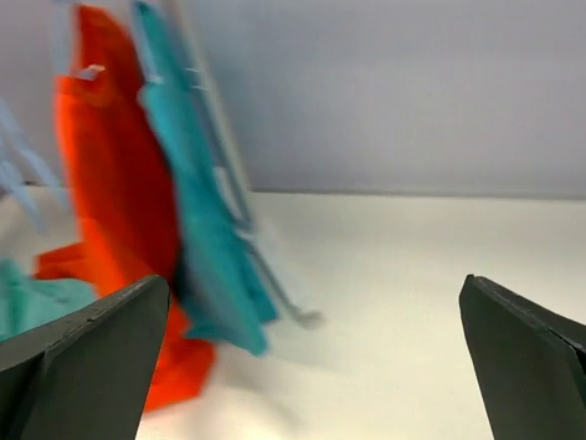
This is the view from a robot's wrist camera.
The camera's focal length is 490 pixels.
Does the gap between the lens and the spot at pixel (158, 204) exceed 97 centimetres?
no
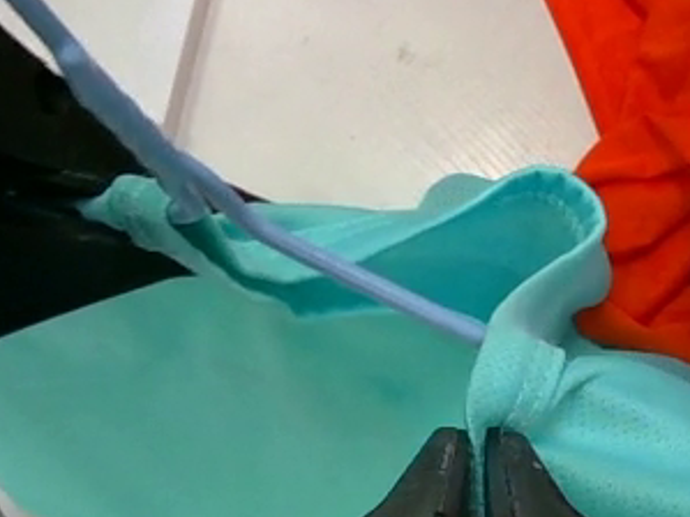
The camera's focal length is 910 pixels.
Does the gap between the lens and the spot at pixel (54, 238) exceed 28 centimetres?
no
